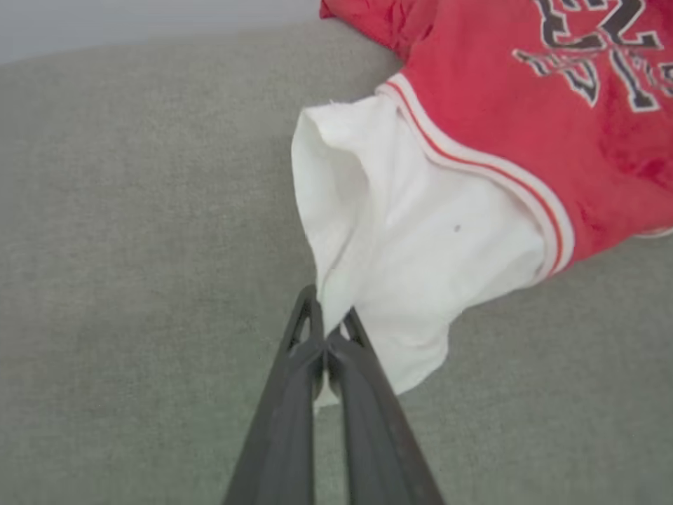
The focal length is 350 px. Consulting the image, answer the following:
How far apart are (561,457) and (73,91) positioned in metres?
0.35

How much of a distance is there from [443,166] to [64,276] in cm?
19.8

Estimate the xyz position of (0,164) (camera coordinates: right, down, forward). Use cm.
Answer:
(-20.9, -5.5, 19.7)

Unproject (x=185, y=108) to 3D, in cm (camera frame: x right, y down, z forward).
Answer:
(-9.5, -9.1, 21.0)

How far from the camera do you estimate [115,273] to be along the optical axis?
6.96 inches

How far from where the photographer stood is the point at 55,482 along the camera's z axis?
15.1 centimetres

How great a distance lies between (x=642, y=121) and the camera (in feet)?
0.55

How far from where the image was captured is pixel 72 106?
21.1 centimetres

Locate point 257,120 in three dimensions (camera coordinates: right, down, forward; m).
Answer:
(-0.048, -0.081, 0.206)

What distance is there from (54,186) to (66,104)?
0.06 metres

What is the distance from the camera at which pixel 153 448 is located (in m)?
0.15

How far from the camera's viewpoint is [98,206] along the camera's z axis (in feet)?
0.62

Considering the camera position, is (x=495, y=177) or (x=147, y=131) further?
(x=147, y=131)

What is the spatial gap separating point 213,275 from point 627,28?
328 millimetres

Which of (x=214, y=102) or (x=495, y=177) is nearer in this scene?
(x=495, y=177)

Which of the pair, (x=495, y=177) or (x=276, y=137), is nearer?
(x=495, y=177)

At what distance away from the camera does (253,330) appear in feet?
0.55

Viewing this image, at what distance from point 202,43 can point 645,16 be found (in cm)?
32.3

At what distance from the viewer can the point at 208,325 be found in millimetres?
169

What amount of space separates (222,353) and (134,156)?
129 millimetres

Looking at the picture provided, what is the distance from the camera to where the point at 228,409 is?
0.521ft
